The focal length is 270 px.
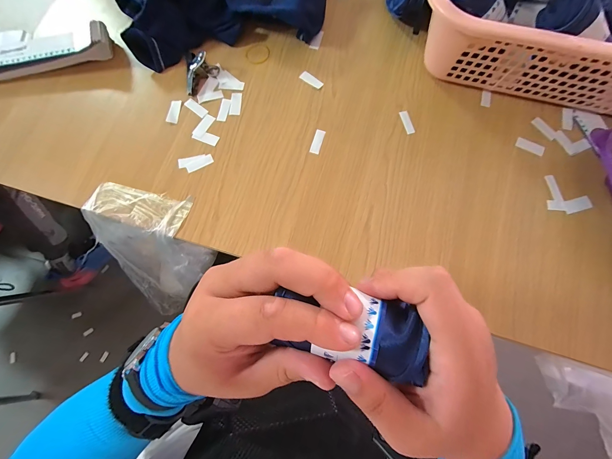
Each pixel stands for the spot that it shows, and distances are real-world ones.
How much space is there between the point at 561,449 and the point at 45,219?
6.509ft

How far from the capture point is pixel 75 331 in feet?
3.525

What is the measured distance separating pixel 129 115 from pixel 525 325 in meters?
0.542

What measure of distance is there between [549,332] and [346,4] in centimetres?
50.2

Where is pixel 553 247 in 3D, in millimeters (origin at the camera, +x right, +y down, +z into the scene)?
(288, 21, 314)

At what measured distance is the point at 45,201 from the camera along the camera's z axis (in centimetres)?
83.7

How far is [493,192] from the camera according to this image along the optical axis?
333 mm

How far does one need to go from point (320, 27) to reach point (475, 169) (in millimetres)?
287

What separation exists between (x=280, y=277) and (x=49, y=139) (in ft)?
1.333

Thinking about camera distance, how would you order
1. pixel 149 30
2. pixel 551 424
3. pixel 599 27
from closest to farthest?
pixel 599 27, pixel 149 30, pixel 551 424

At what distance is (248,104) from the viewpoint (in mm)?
365

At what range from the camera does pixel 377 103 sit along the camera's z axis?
0.361m

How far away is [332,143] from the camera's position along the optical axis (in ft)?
1.143

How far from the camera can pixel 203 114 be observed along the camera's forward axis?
36.1cm

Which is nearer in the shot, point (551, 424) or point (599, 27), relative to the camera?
point (599, 27)

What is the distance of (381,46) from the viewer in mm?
385

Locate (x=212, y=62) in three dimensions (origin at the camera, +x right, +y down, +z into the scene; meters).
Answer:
(-0.133, -0.238, 0.383)

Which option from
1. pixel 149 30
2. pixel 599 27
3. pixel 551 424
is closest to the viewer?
pixel 599 27

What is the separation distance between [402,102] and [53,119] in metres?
0.461

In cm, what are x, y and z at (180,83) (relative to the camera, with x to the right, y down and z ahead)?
(-17.5, -20.2, 37.5)

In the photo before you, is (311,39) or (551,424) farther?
(551,424)

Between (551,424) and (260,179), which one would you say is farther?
(551,424)

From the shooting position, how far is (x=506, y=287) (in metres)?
0.304
